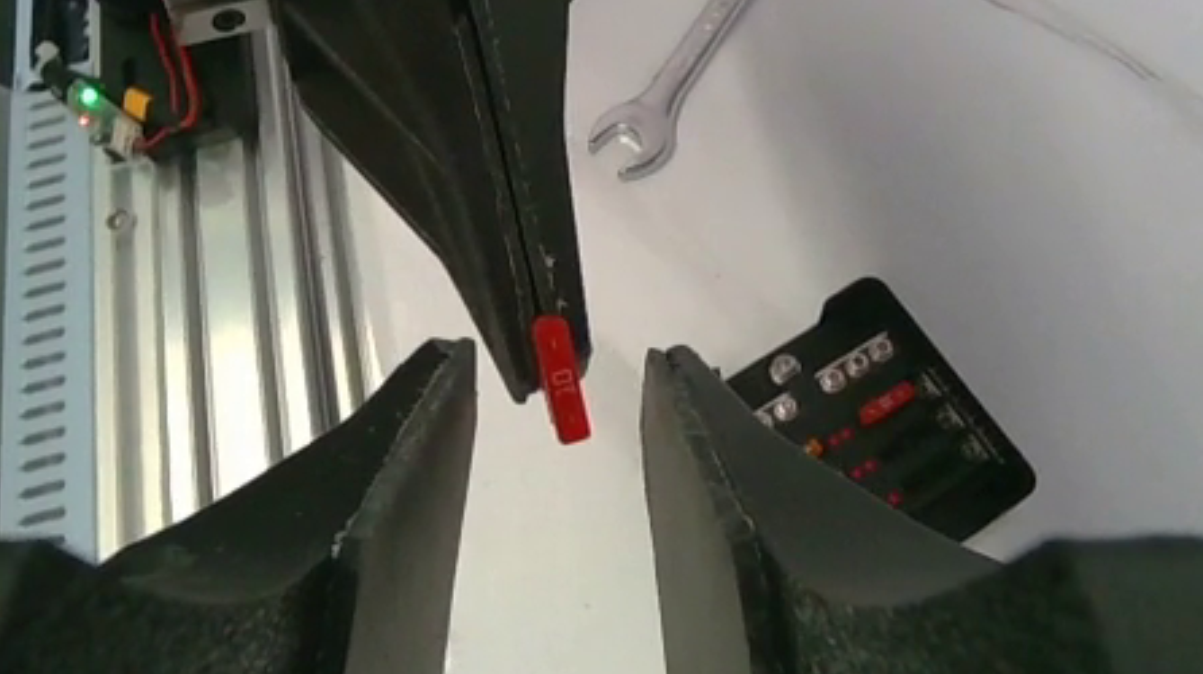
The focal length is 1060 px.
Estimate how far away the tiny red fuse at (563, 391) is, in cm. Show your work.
Physical size: about 1.9 cm
Opposite edges: (549, 317), (572, 439)
Apparent size = sqrt((572 - 549)^2 + (439 - 317)^2) = 124 px
Depth = focal length * physical size / apparent size = 1060 * 1.9 / 124 = 16.2 cm
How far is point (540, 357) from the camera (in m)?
0.17
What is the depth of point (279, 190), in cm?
45.8
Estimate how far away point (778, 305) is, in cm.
39.9
